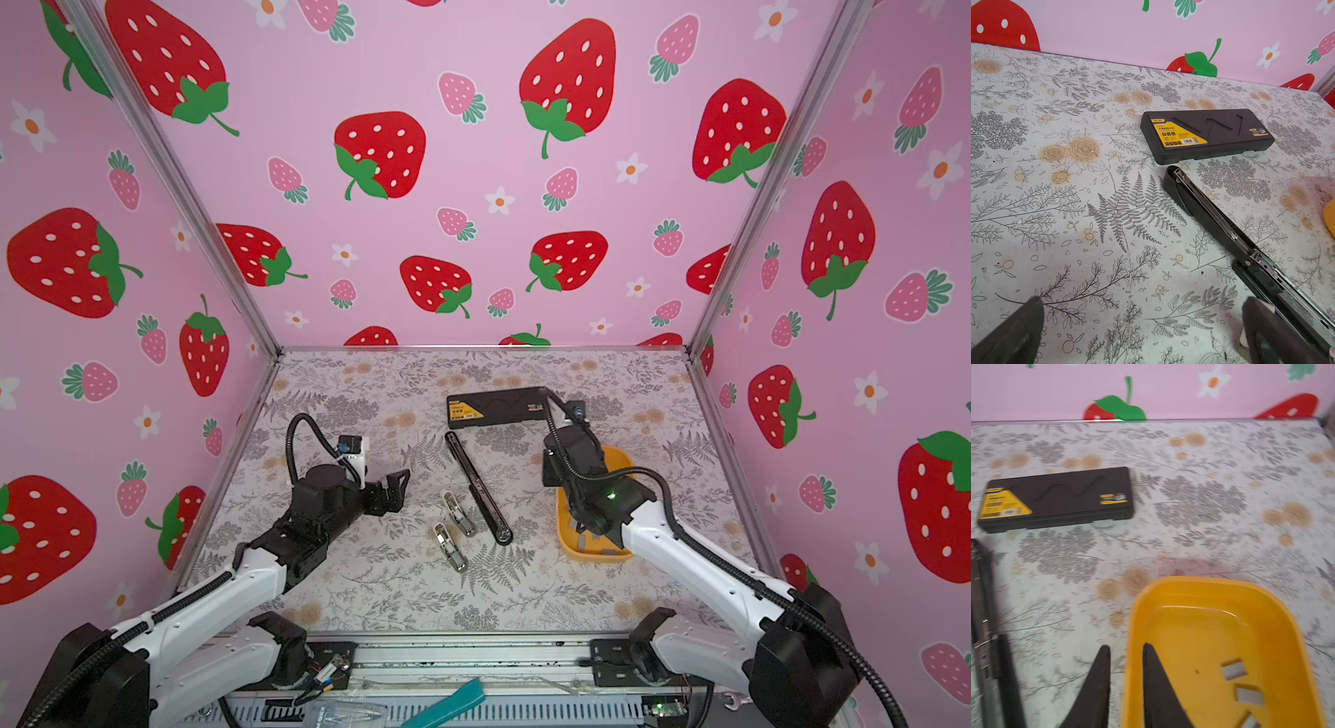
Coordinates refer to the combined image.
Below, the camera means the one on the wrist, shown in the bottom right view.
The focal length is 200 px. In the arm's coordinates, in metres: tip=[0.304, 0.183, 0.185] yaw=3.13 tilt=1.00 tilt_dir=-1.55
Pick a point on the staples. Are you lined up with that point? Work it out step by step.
Staples: pixel (1233, 669)
Going straight down, the gripper lands at: (1130, 663)
Offset right in the image ≈ 0.115 m
Offset up in the image ≈ -0.006 m
Image right, in the arm's axes = (cos(yaw), sin(yaw)) = (cos(3.13), sin(3.13)) = (-1.000, 0.012)
Image up, in the arm's axes = (-sin(yaw), cos(yaw)) = (-0.012, -1.000)
Move = offset right · image right + offset up · image up = 0.115 · (-1.000, 0.012) + (-0.006) · (-0.012, -1.000) = (-0.115, 0.007) m
New position = tip + move = (0.304, 0.183) + (-0.115, 0.007) = (0.189, 0.190) m
Length of the move = √((-0.115)² + 0.007²) = 0.115 m
Lined up (within 0.02 m)? 0.115 ≥ 0.02, so no
